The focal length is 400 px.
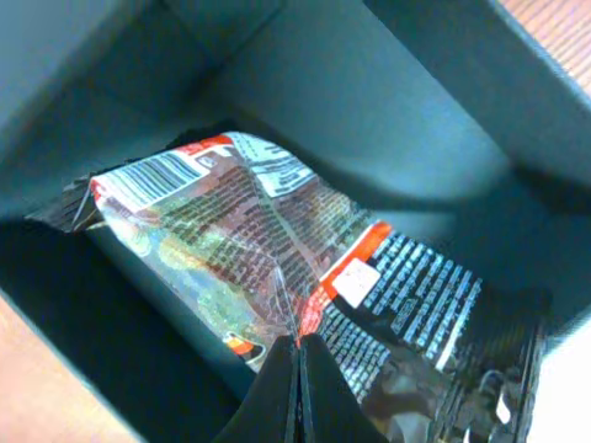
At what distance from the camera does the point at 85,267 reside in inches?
7.73

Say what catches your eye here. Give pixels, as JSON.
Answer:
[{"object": "packet", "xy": [262, 234]}]

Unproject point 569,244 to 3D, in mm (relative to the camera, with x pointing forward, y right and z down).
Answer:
(169, 117, 10)

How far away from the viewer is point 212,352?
220 millimetres

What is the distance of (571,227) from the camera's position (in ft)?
0.589

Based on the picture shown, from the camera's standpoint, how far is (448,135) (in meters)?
0.206

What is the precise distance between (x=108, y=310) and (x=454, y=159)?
0.186 metres

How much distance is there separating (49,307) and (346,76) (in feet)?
0.568

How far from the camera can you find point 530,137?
168 millimetres

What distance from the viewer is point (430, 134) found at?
206 millimetres

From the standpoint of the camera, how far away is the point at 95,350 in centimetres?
16.1

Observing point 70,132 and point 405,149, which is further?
point 405,149

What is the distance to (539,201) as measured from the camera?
20.4cm

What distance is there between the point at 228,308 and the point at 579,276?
129 millimetres

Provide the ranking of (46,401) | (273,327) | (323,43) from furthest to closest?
(46,401) > (323,43) > (273,327)

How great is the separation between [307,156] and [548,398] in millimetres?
183

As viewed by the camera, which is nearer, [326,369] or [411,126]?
[326,369]

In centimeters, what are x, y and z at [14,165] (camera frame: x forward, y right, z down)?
(14.6, -10.4, -2.1)
